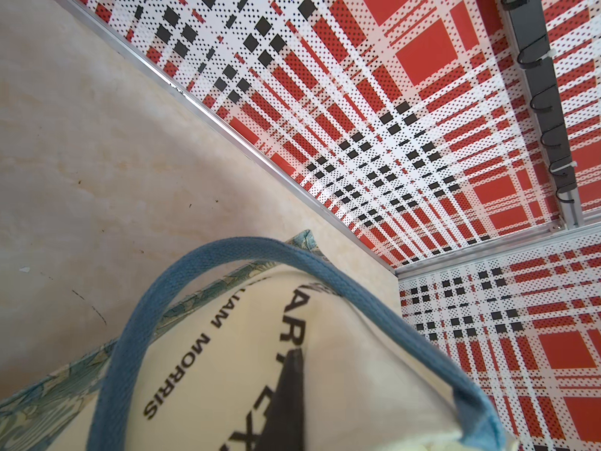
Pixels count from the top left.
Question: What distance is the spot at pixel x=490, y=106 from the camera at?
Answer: ~45.4 cm

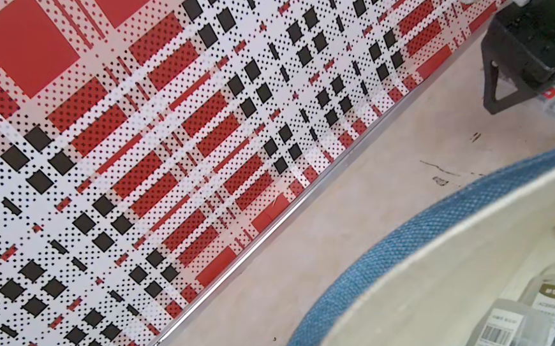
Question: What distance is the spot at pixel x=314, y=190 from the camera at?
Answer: ~65.2 cm

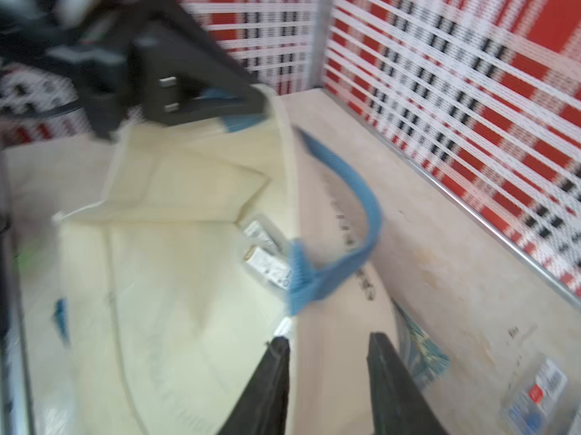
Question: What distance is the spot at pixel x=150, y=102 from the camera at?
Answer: ~20.2 cm

